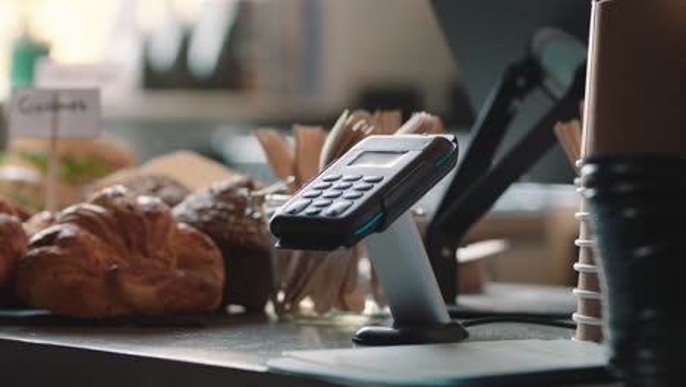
Estimate the distance from the camera to the white terminal stand.
105.2 centimetres.
For a two-finger grasp, how wide is the white terminal stand?
7.6 centimetres.
I'd like the real length of the croissant at pixel column 120, row 261, please.
14.8 centimetres.
If you measured straight from the white terminal stand at pixel column 408, row 290 to the croissant at pixel column 120, row 261 with a ruler, what would you get?
26.5 centimetres.
